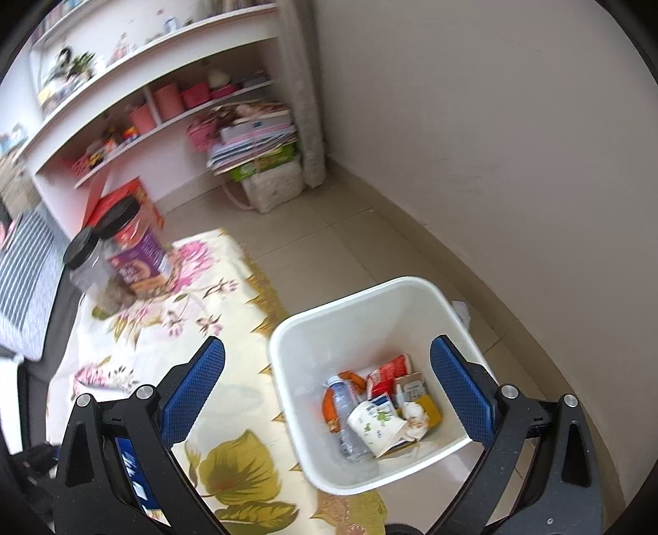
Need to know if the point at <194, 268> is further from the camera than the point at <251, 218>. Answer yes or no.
no
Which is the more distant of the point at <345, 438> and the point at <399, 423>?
the point at <345, 438>
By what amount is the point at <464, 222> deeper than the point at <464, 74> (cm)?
about 19.7cm
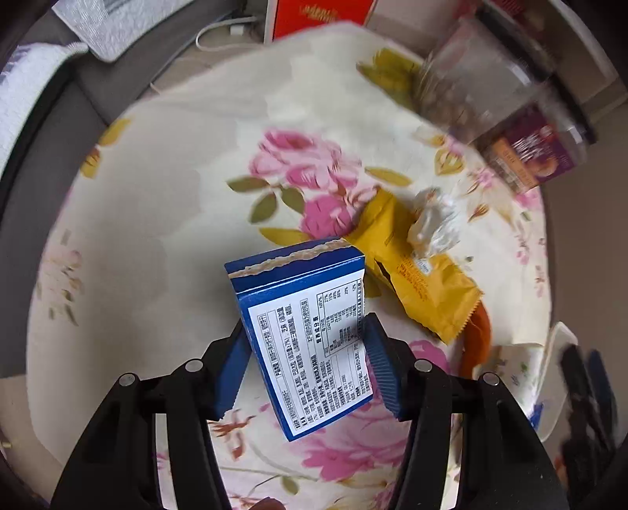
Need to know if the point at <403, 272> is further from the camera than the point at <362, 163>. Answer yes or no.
no
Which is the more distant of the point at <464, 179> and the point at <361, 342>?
the point at <464, 179>
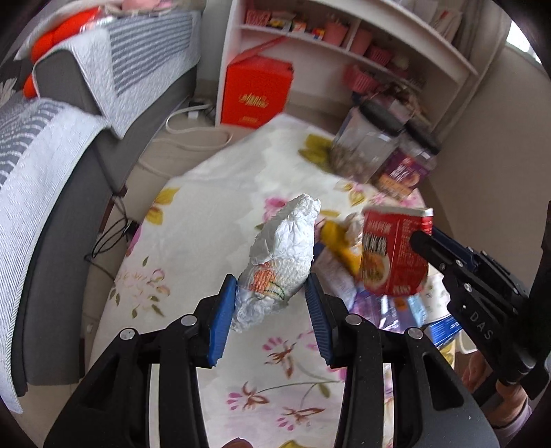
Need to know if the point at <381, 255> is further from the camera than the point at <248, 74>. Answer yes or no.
no
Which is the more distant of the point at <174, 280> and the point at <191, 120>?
the point at <191, 120>
